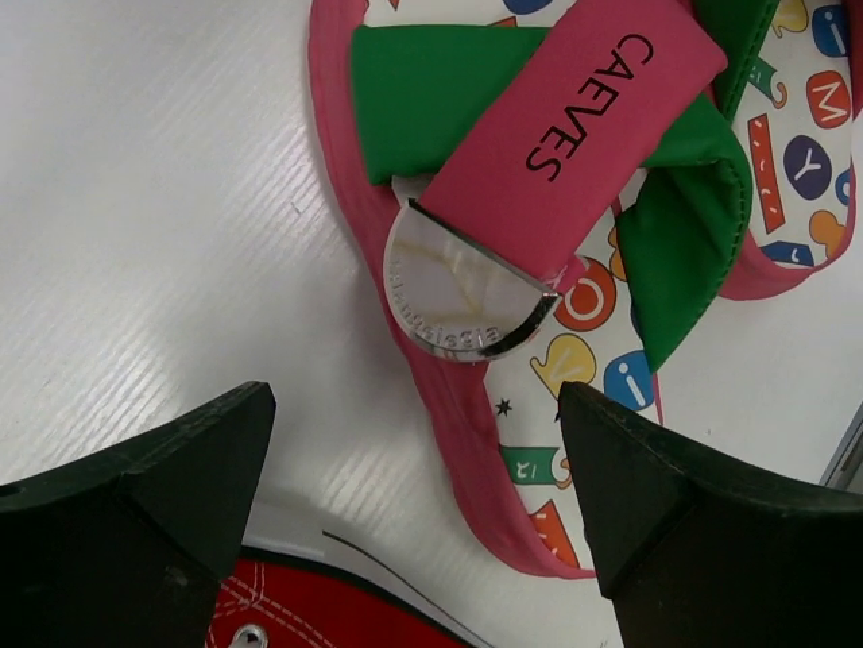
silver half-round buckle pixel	<459, 290>
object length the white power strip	White power strip not visible
